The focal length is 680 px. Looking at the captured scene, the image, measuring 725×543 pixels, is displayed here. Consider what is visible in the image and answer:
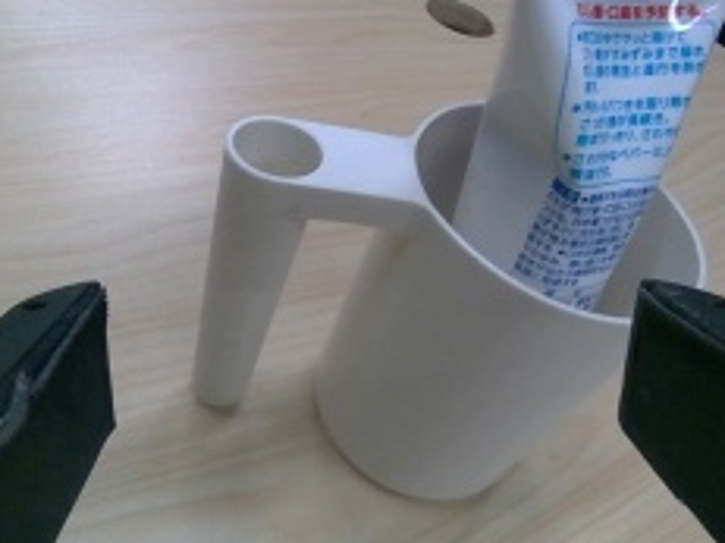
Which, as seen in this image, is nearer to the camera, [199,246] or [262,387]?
[262,387]

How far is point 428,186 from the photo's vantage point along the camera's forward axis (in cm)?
18.2

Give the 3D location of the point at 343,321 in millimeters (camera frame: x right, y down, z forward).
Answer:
(-6, 15, 197)

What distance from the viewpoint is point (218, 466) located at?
0.20 metres

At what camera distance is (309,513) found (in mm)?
197

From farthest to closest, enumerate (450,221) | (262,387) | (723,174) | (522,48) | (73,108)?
(723,174), (73,108), (262,387), (450,221), (522,48)

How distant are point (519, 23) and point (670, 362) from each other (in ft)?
0.26

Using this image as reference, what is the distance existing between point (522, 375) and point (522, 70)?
67 mm

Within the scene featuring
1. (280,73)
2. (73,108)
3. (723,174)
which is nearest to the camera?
(73,108)

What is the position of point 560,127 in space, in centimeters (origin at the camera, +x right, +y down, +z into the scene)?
(3.9, -2.9, 14.1)

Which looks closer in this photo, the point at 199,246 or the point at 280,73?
the point at 199,246

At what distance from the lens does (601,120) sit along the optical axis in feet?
0.47

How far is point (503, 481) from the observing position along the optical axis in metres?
0.23

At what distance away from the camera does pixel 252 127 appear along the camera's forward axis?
149mm

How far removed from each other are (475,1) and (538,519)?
0.38 meters

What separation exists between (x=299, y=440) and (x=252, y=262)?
0.08 metres

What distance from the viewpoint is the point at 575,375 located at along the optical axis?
15.9cm

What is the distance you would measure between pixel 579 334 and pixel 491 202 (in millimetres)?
40

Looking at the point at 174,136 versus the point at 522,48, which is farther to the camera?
the point at 174,136

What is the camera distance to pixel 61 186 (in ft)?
0.82

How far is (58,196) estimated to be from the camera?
0.25 meters

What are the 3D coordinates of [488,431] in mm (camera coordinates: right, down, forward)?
(32, 42, 180)

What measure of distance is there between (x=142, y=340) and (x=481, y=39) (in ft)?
1.07
